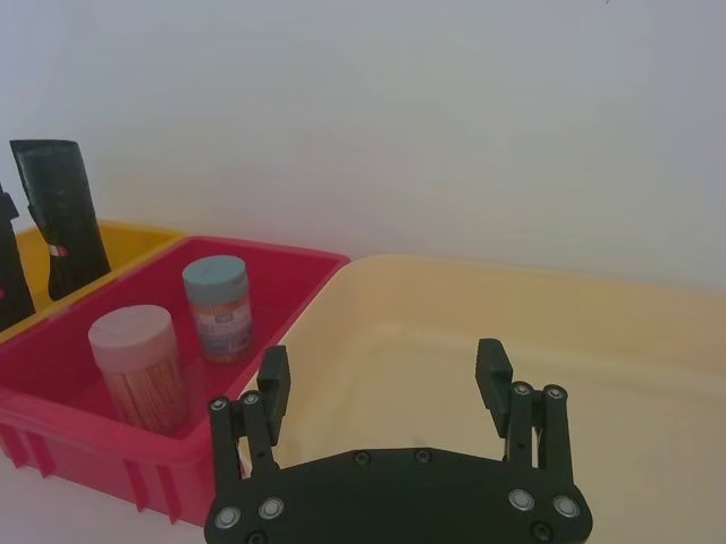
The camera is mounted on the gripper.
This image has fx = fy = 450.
[request] The point at (x=170, y=88) is how far from the camera, in centimetres?
[reply] 44.1 centimetres.
[request] The point at (x=185, y=87) from the point at (x=287, y=451), distance, in centimetres?
[reply] 35.4 centimetres.
[request] What is the distance between the camera and the point at (x=399, y=411), in centimetres?
[reply] 33.9 centimetres.
[request] How much distance lies between the point at (x=170, y=88) and the point at (x=314, y=215), point to point, in centimetres?
[reply] 19.0 centimetres.
[request] How far are the point at (x=496, y=79) and the point at (x=280, y=138) from each other, in centimetres?
[reply] 20.4 centimetres.
[request] What distance separates the point at (x=314, y=215) from the camera, in centimetres?
[reply] 45.5 centimetres.
[request] The point at (x=496, y=79) is how far from the camera, in centimetres?
[reply] 33.6 centimetres.
